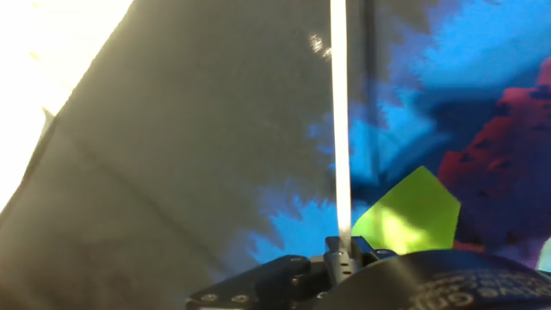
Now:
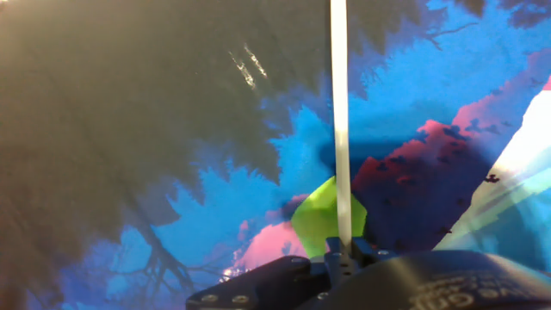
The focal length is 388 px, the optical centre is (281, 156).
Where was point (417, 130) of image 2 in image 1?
[497, 103]
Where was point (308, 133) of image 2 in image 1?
[369, 147]
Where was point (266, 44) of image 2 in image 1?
[295, 69]
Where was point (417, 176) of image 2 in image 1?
[512, 157]
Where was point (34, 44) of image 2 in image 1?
[89, 142]
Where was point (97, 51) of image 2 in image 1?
[143, 131]
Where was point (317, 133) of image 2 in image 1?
[378, 143]
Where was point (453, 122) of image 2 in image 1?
[538, 82]
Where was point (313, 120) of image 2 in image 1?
[370, 131]
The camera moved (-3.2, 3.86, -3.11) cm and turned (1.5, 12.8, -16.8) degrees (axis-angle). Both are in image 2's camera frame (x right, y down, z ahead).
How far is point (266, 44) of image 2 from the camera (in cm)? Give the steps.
Match in image 1: (295, 69)
Lens distortion: small
Without the rotation = (295, 69) rotated by (-1.5, -12.8, 16.8) degrees = (232, 74)
Shift in x = 232 - 266 = -34 px
Pixels from centre = 232 - 281 = -49 px
Depth = (focal length * move right - pixels from centre * move ahead) / shift = (388 * (-3.2) - (-49) * (-3.11)) / (-34) = (-1241.6 - 152.39) / (-34) = -1393.99 / (-34) = 41.0 cm
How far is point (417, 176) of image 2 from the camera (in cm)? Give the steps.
Match in image 1: (512, 157)
Lens distortion: small
Without the rotation = (512, 157) rotated by (-1.5, -12.8, 16.8) degrees = (398, 215)
Shift in y = 215 - 176 = 39 px
Pixels from centre = 215 - 156 = 59 px
Depth = (focal length * move down - pixels from centre * move ahead) / shift = (388 * 3.86 - 59 * (-3.11)) / 39 = (1497.68 - (-183.49)) / 39 = 1681.17 / 39 = 43.1 cm
